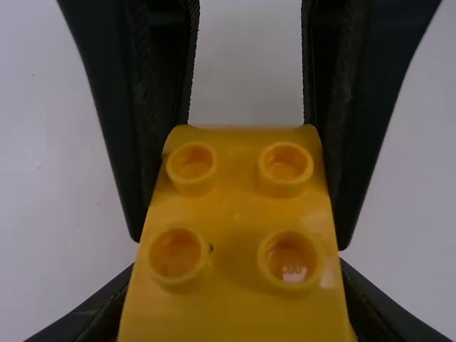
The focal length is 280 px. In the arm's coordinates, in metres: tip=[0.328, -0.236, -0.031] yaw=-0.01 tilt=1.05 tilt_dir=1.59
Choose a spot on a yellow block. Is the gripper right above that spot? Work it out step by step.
Yellow block: at (239, 214)
Spot straight below the gripper: (235, 274)
Error right in the image ≈ 0.004 m
Error up in the image ≈ -0.002 m
Image right, in the arm's axes = (cos(yaw), sin(yaw)) = (cos(-0.01), sin(-0.01)) = (1.000, -0.010)
Image up, in the arm's axes = (-sin(yaw), cos(yaw)) = (0.010, 1.000)
Move = error right × image right + error up × image up = 0.004 × (1.000, -0.010) + (-0.002) × (0.010, 1.000) = (0.004, -0.002) m
Goal = tip + move = (0.328, -0.236) + (0.004, -0.002) = (0.332, -0.238) m
Distance to move = √(0.004² + (-0.002)²) = 0.004 m
Lined up (within 0.02 m)? 0.004 < 0.02, so yes
